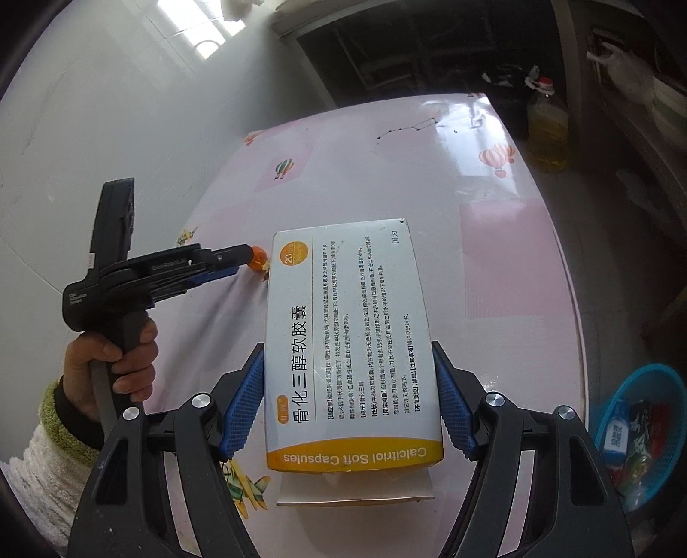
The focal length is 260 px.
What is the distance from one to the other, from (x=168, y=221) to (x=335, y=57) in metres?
1.107

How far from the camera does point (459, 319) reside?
0.150 m

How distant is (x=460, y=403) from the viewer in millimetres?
74

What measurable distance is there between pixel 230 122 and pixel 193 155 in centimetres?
16.1

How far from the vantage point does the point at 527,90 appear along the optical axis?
0.549 metres

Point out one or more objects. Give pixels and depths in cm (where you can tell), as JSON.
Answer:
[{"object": "table", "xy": [515, 266], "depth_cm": 14.9}, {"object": "basket", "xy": [640, 434]}, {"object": "box", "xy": [350, 339], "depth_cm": 10.2}, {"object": "peel", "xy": [259, 263], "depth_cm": 24.9}]

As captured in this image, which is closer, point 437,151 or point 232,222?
point 437,151

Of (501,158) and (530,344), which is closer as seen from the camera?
(530,344)

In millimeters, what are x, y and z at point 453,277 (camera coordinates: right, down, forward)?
(68, -4, 166)

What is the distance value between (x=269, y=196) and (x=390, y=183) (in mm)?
178

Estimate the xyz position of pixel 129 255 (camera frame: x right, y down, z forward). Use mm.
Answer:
(-433, -55, 379)

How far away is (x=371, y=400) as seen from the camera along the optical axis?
0.295ft

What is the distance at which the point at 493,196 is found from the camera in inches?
7.19

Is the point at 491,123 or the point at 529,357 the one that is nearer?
the point at 529,357

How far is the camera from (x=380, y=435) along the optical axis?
83 mm

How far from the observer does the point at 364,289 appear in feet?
0.375

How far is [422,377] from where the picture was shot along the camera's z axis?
94 mm

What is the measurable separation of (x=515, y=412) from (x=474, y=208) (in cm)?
16.4
